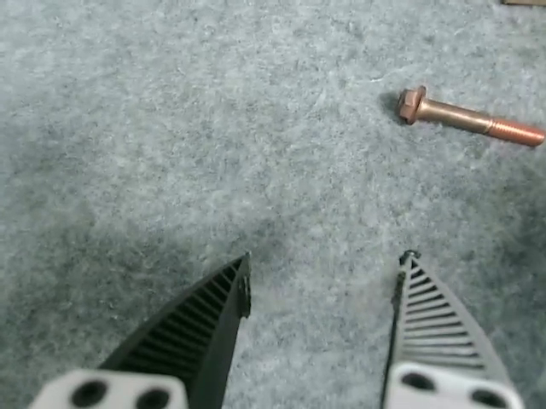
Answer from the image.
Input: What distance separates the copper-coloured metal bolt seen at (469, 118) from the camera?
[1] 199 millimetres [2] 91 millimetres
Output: 1
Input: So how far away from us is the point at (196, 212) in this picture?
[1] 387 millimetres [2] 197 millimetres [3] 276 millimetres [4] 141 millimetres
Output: 2
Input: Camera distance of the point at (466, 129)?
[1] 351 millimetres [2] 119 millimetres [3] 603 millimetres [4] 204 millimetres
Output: 4
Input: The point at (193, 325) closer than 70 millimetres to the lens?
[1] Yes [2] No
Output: 2
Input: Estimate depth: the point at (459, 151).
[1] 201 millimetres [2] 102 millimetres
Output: 1
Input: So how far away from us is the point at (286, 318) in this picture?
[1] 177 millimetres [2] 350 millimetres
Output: 1
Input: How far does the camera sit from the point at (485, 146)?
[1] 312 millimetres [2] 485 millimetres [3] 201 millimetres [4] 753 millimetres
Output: 3
